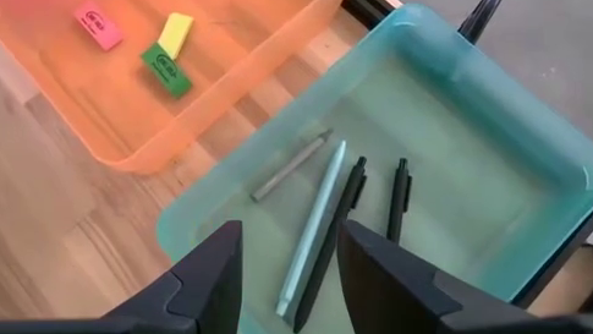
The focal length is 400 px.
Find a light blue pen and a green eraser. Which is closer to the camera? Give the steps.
Light blue pen: at (305, 257), depth ≈ 30.7 cm
Green eraser: at (158, 61), depth ≈ 34.2 cm
Comparison: 30.7 < 34.2
Answer: light blue pen
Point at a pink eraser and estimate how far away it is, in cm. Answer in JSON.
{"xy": [91, 16], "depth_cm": 36.3}
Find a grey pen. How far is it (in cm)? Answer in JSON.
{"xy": [320, 138], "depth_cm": 33.2}
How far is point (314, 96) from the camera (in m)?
0.31
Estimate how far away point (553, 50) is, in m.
1.32
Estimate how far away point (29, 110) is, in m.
0.35
